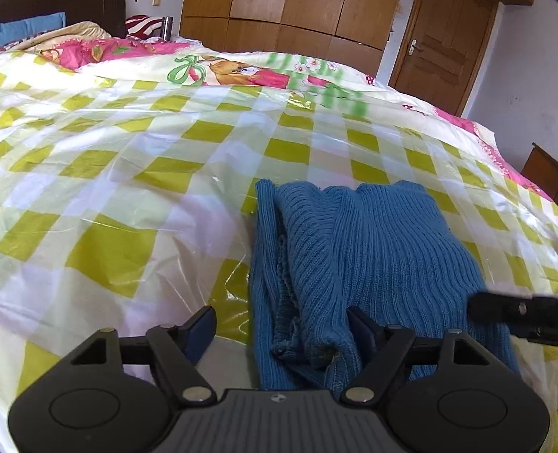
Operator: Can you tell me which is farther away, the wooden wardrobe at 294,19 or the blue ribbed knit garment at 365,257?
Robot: the wooden wardrobe
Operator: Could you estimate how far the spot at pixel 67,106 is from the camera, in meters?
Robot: 0.383 meters
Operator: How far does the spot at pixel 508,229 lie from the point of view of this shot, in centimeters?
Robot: 32.8 centimeters
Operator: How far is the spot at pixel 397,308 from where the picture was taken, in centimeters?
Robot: 14.1 centimeters
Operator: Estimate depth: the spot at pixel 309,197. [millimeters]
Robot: 190 millimeters
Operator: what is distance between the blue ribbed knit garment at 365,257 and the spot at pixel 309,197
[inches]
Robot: 2.2 inches
